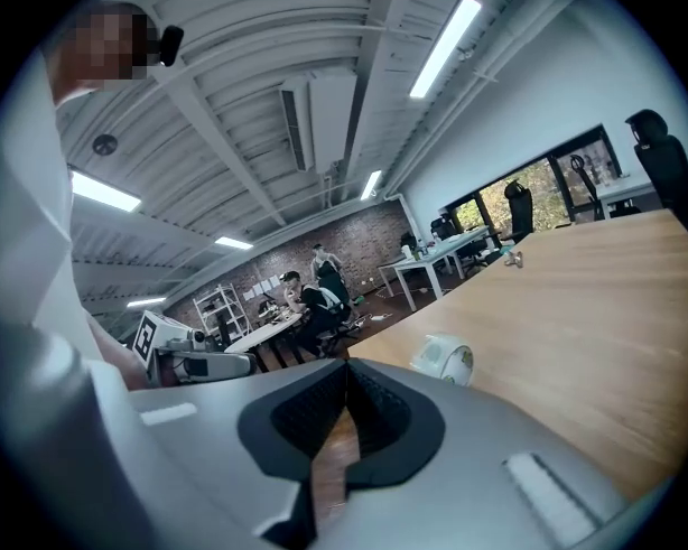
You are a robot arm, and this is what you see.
depth of the spot at (437, 190)
A) 69.0 feet
B) 19.6 feet
C) 36.8 feet
D) 10.5 feet
D

Would you say the spot at (364, 245) is behind the spot at (434, 158), depth-wise, from the camera's view?
A) Yes
B) No
A

Distance between the spot at (440, 186) and the spot at (437, 190) please
A) 0.1 feet
B) 0.5 feet
C) 0.3 feet
D) 0.2 feet
B

Please verify whether the lens is less than 10 feet from the spot at (345, 329).
A) No
B) Yes
B

How far away from the viewer does the spot at (412, 307) sit?
A) 5.0 feet
B) 7.1 feet
C) 10.0 feet
D) 14.1 feet
B

